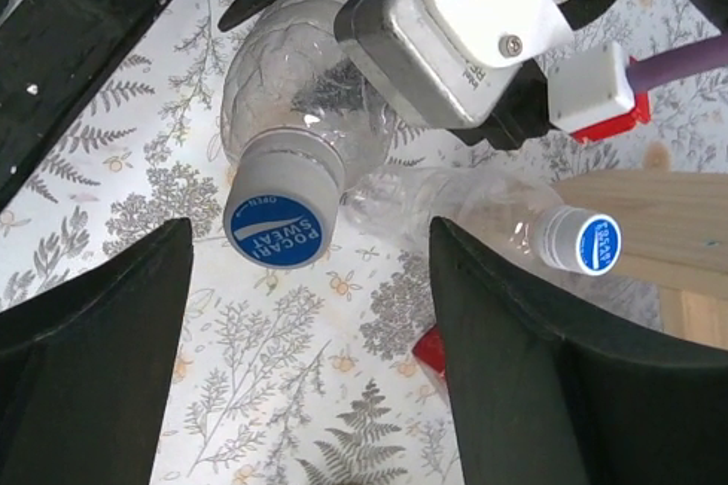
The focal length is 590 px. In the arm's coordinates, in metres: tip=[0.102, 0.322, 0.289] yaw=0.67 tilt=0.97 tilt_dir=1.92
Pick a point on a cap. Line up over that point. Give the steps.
Cap: pixel (282, 203)
Where the gripper would land: (307, 231)
Error right in the image ≈ -0.007 m
Error up in the image ≈ 0.007 m
Image right, in the arm's axes = (cos(yaw), sin(yaw)) = (cos(0.67), sin(0.67)) = (0.784, 0.621)
Image up, in the arm's axes = (-sin(yaw), cos(yaw)) = (-0.621, 0.784)
Move = error right × image right + error up × image up = -0.007 × (0.784, 0.621) + 0.007 × (-0.621, 0.784) = (-0.010, 0.001) m
Goal = tip + move = (0.102, 0.322) + (-0.010, 0.001) = (0.092, 0.323) m
Length of the move = √((-0.010)² + 0.001²) = 0.010 m
Already lined up (within 0.02 m)? 0.010 < 0.02, so yes
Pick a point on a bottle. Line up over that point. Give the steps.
Bottle: pixel (305, 124)
Where the gripper would land: (307, 231)
Error right in the image ≈ 0.007 m
Error up in the image ≈ 0.029 m
Image right, in the arm's axes = (cos(yaw), sin(yaw)) = (cos(0.67), sin(0.67)) = (0.784, 0.621)
Image up, in the arm's axes = (-sin(yaw), cos(yaw)) = (-0.621, 0.784)
Move = error right × image right + error up × image up = 0.007 × (0.784, 0.621) + 0.029 × (-0.621, 0.784) = (-0.013, 0.027) m
Goal = tip + move = (0.102, 0.322) + (-0.013, 0.027) = (0.089, 0.349) m
Length of the move = √((-0.013)² + 0.027²) = 0.030 m
Already lined up (within 0.02 m)? 0.030 ≥ 0.02, so no
